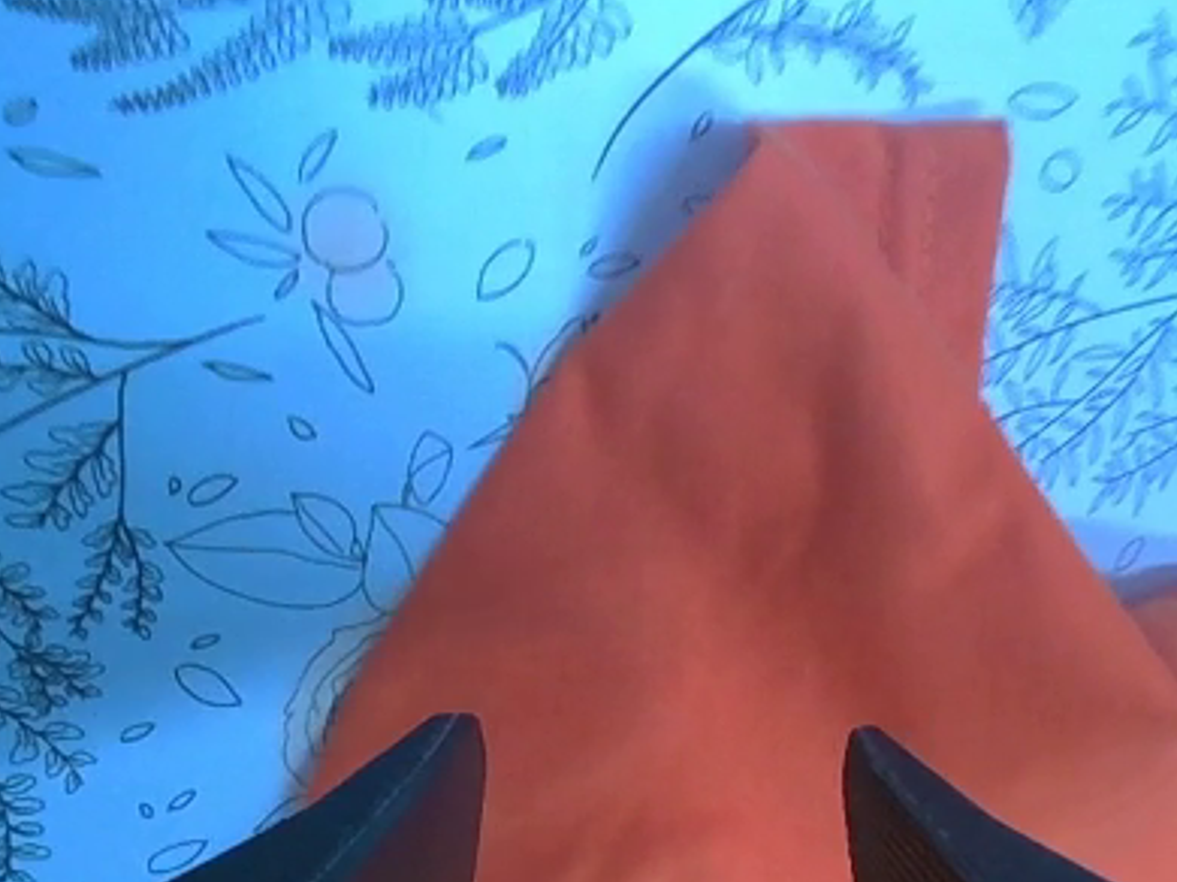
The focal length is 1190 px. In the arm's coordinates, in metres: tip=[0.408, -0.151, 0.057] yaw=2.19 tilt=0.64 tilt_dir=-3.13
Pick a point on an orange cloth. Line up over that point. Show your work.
Orange cloth: pixel (759, 533)
Where the gripper would land: (568, 647)
Error right in the picture ≈ 0.028 m
Error up in the picture ≈ 0.017 m
Picture right, in the arm's axes = (cos(yaw), sin(yaw)) = (cos(2.19), sin(2.19)) = (-0.580, 0.814)
Picture up, in the arm's axes = (-sin(yaw), cos(yaw)) = (-0.814, -0.580)
Move = error right · picture right + error up · picture up = 0.028 · (-0.580, 0.814) + 0.017 · (-0.814, -0.580) = (-0.030, 0.013) m
Goal = tip + move = (0.408, -0.151) + (-0.030, 0.013) = (0.378, -0.138) m
Distance to move = √((-0.030)² + 0.013²) = 0.033 m
Lined up before the move (within 0.02 m)? 0.033 ≥ 0.02, so no
